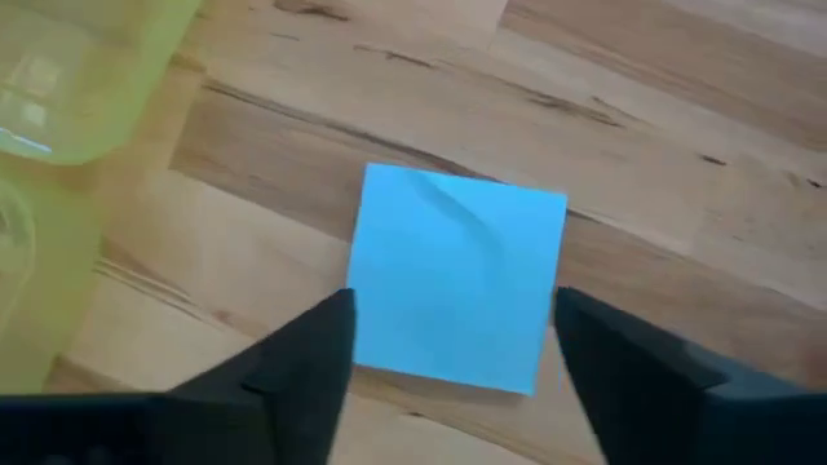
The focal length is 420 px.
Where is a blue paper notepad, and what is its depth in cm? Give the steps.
Pixel: (455, 252)
Opposite edges: (434, 377), (467, 178)
Span in the image = sqrt((467 - 434)**2 + (377 - 178)**2) = 202 px
Real span ~ 7.6 cm
Distance = focal length * real span / span in the image = 420 * 7.6 / 202 = 15.8 cm
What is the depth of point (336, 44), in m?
0.164
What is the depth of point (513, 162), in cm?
16.1
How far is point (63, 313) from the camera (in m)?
0.171
